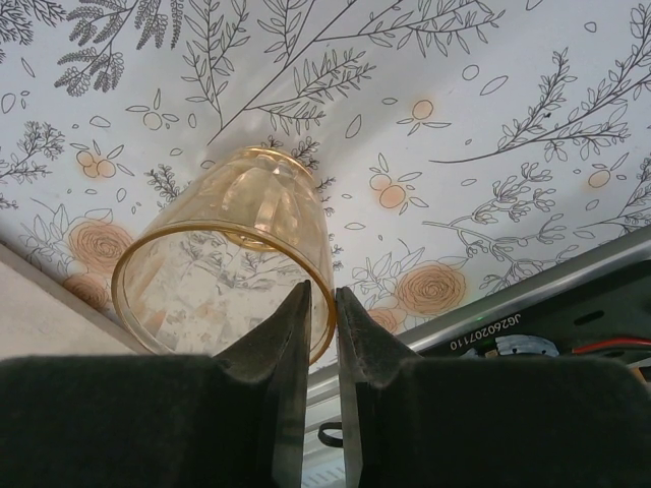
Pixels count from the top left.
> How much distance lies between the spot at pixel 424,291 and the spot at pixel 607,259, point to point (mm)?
Around 95 mm.
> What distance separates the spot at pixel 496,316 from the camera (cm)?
Around 23.5 cm.
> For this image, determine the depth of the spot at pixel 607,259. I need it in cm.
Around 20.7 cm.
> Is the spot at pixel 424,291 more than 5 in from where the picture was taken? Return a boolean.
True
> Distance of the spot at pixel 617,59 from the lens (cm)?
Around 15.2 cm.
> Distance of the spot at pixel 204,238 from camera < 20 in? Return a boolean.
True
